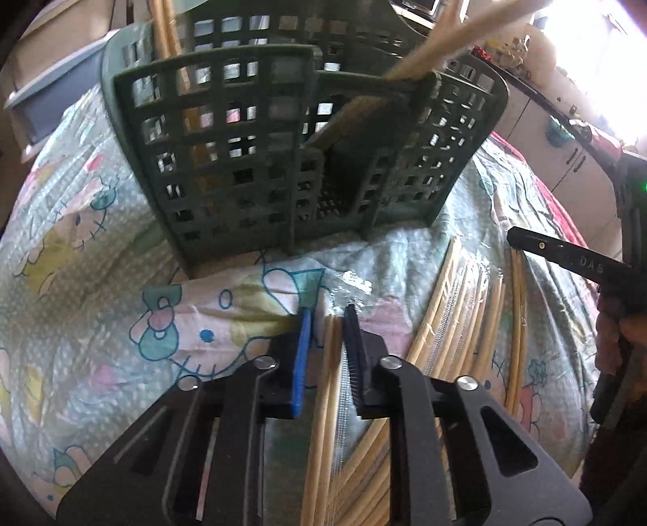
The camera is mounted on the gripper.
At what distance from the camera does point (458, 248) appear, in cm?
16.4 cm.

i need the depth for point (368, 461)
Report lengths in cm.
8.3 cm.

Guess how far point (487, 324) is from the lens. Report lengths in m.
0.134 m.

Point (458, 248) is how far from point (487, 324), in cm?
6.0 cm.

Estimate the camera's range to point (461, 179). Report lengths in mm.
219 mm.

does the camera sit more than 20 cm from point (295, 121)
Nope.

